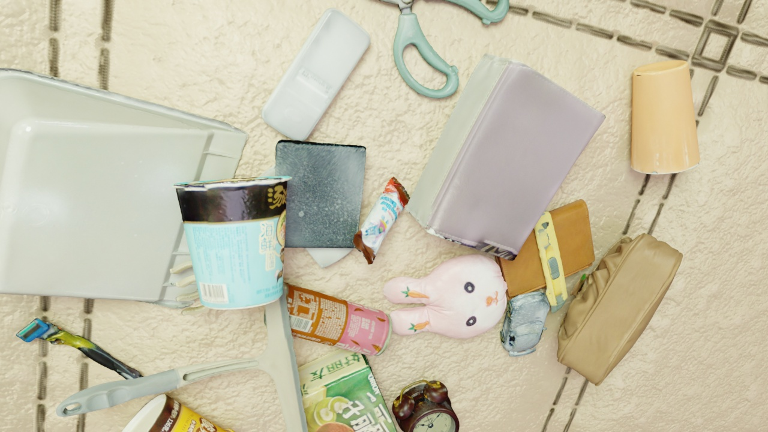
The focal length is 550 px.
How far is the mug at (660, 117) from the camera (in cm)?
66.8
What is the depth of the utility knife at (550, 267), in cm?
70.3
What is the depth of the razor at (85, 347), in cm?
61.5
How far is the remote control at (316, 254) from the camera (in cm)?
62.2
